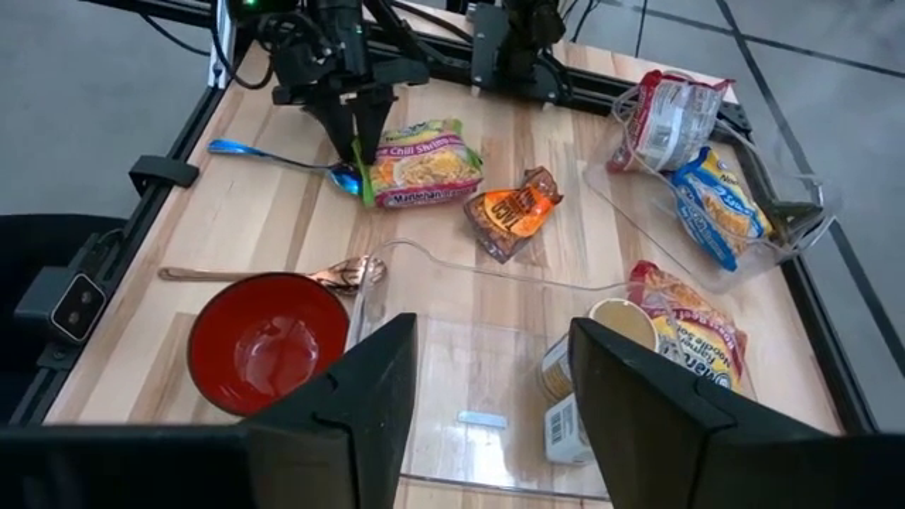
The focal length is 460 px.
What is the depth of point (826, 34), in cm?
324.5
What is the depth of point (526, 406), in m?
0.42
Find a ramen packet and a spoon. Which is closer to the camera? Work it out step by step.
Ramen packet: pixel (711, 340), depth ≈ 44.7 cm
Spoon: pixel (344, 174), depth ≈ 50.3 cm
Comparison: 44.7 < 50.3
Answer: ramen packet
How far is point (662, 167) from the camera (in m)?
0.60
